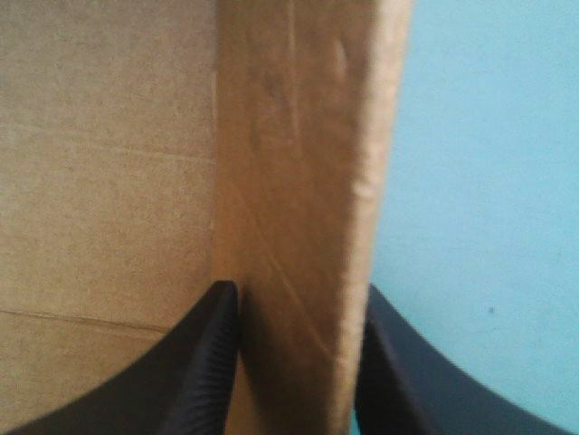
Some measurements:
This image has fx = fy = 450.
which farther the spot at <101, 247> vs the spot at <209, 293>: The spot at <101, 247>
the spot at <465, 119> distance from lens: 8.1 inches
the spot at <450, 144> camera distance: 8.1 inches
